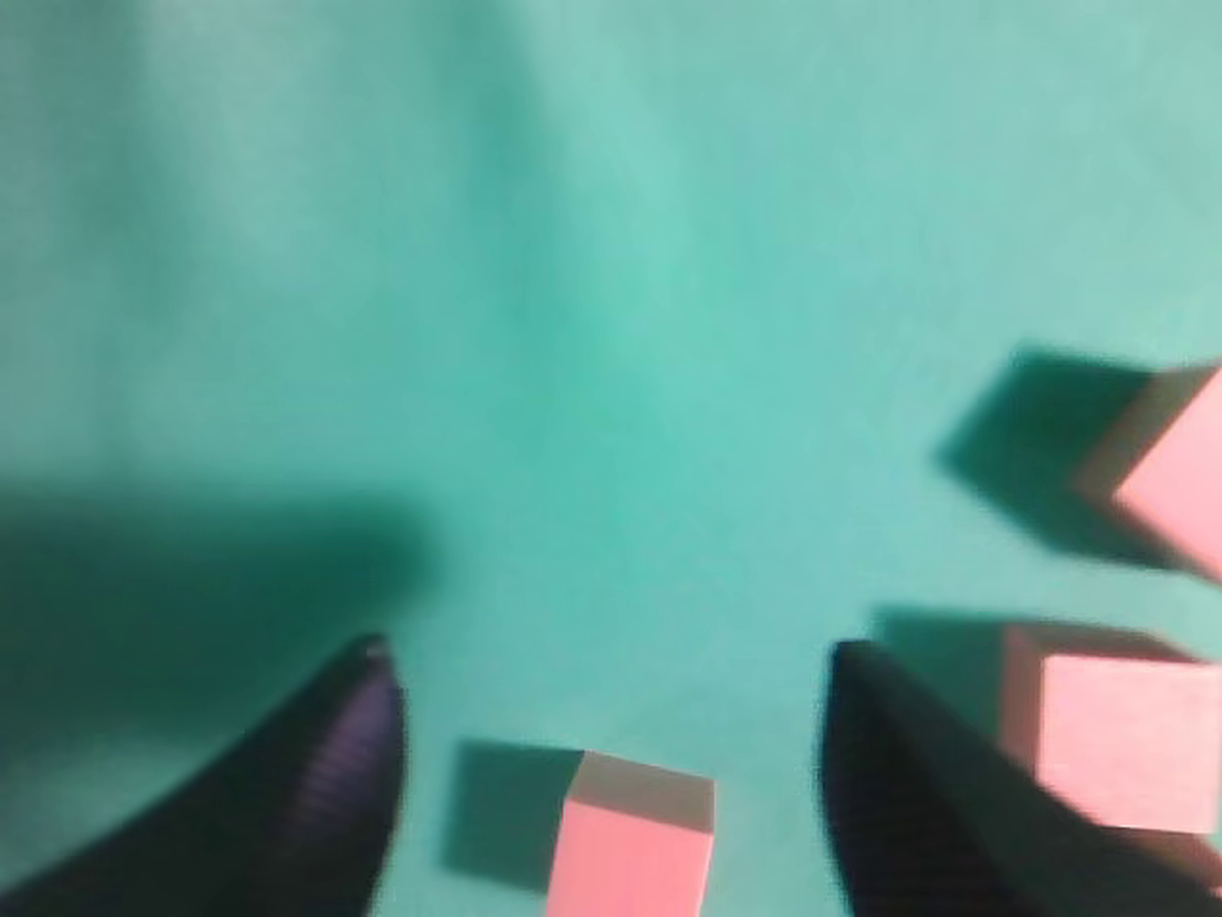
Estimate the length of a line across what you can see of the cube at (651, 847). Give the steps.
Physical size ≈ 3.1 cm
Endpoints: (560, 832), (709, 857)
Size in pixels = √((709 - 560)² + (857 - 832)²) = 151 px
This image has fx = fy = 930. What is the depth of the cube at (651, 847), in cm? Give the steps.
Depth = focal length × physical size / size in pixels = 930 × 3.1 / 151 = 19.1 cm
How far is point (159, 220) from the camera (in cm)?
24.0
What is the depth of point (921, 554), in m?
0.207
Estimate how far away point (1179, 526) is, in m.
0.173
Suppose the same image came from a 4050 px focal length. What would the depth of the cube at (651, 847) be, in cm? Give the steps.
Depth = focal length × physical size / size in pixels = 4050 × 3.1 / 151 = 83.1 cm
